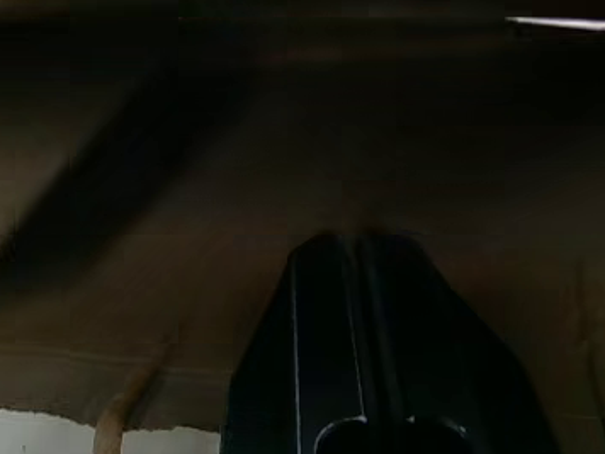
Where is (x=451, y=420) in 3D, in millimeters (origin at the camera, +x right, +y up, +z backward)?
(13, -17, -61)

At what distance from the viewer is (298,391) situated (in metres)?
0.065

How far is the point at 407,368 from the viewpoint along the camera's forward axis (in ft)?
0.219

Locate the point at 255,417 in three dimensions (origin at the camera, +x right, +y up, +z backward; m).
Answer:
(-0.004, -0.018, -0.065)

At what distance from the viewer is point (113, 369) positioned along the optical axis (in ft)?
0.324

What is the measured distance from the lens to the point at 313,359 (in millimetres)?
68

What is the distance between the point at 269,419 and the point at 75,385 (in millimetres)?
47

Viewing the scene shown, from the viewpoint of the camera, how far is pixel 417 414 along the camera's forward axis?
0.062 metres

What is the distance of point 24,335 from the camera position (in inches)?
4.04

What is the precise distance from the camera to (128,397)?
0.315 ft

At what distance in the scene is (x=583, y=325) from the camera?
95mm

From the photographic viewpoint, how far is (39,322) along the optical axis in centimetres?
10.3

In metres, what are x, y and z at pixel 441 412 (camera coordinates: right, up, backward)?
(0.013, -0.017, -0.062)
